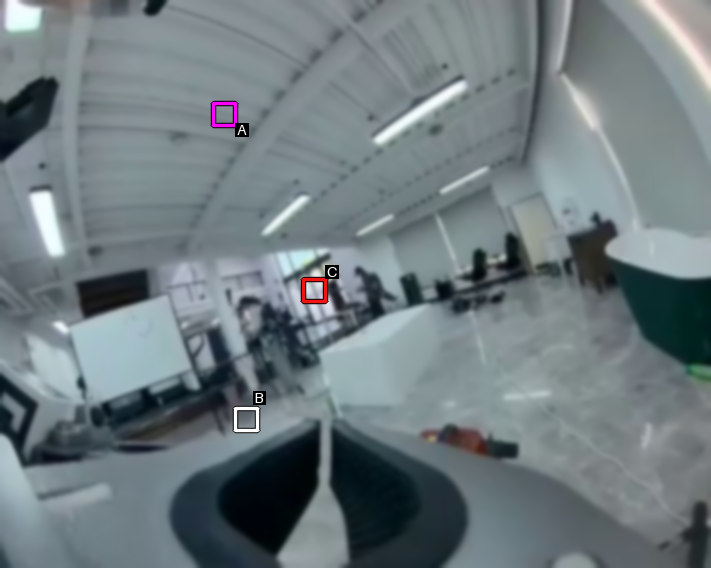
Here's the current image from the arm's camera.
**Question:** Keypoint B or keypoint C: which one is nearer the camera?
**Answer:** Closer: keypoint B

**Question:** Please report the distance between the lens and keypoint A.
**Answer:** 1.72 m, roughly.

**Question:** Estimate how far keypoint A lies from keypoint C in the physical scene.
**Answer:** Just about 3.60 m.

